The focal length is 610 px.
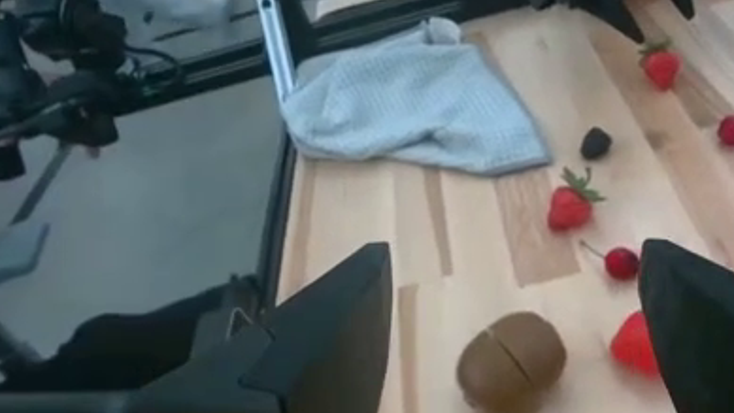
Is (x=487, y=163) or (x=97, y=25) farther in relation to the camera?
(x=97, y=25)

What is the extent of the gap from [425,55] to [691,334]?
1.921ft

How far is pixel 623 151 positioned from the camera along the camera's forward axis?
18.98 inches

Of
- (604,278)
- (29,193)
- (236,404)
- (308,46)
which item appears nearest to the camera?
(236,404)

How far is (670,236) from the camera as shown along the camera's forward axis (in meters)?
0.411

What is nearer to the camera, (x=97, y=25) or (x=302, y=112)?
(x=302, y=112)

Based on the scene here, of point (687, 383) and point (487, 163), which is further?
point (487, 163)

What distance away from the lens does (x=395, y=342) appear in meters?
0.433

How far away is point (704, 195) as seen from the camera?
42.4 cm

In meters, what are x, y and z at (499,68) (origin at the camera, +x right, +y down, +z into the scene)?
(0.139, -0.145, 0.625)

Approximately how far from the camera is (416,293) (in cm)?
45.7

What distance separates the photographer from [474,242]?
1.546 ft

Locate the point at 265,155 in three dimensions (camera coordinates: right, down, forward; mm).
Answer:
(-109, -58, 702)

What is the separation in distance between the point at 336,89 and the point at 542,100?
0.211 meters

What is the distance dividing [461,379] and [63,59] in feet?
2.107

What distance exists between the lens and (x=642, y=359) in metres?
0.335

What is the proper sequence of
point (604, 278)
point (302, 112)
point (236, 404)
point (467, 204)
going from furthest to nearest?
point (302, 112), point (467, 204), point (604, 278), point (236, 404)

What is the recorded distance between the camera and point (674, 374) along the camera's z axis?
0.291ft

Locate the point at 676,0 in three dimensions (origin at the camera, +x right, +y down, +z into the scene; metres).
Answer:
(0.287, -0.190, 0.522)

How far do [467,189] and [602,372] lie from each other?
0.199 m

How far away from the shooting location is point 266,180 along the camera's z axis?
0.672m

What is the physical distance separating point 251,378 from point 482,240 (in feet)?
1.372

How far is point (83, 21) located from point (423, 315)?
0.558 metres
